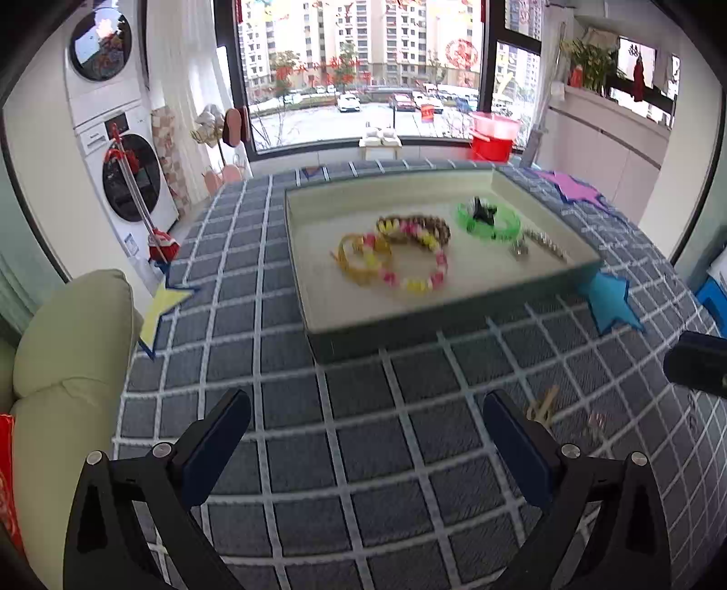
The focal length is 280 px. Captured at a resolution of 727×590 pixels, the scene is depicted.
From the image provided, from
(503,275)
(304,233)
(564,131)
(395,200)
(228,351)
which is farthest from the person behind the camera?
(564,131)

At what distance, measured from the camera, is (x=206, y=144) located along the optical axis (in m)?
1.337

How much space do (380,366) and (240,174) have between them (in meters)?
1.747

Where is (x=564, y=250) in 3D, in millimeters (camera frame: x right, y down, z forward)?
(226, -69, 257)

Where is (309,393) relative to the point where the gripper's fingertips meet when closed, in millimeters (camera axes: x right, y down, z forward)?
(-35, 17, 36)

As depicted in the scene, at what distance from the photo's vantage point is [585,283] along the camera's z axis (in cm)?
22.4

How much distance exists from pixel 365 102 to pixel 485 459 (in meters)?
2.102

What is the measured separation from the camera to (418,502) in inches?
4.78

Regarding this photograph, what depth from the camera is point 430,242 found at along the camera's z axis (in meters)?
0.229

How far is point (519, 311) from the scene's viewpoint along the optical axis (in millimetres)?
205

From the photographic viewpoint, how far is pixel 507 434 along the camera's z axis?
0.085 meters

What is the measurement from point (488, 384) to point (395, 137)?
6.238 feet

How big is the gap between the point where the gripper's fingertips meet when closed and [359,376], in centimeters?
4.5

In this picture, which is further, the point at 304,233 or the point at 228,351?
the point at 304,233

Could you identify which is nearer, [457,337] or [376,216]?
[457,337]

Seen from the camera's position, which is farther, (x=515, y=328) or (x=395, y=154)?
(x=395, y=154)

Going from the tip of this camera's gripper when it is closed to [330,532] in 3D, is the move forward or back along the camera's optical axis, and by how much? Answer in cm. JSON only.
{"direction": "back", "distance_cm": 1.9}

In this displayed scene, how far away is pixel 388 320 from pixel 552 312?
152 millimetres

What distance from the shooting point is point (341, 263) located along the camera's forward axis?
0.232 m

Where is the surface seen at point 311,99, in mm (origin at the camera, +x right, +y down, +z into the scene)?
(-382, -1449, 1498)

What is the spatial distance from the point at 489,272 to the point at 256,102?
204.0 centimetres

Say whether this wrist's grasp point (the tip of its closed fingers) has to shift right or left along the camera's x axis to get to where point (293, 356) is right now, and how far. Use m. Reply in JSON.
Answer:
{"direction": "left", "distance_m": 0.049}

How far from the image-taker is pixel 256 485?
127 mm

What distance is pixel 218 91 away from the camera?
1.176 m

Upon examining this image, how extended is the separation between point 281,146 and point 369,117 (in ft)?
2.192

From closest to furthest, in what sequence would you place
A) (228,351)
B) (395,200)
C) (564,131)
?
(228,351) → (395,200) → (564,131)

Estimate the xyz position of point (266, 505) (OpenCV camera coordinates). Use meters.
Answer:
(-0.055, 0.107, 0.119)
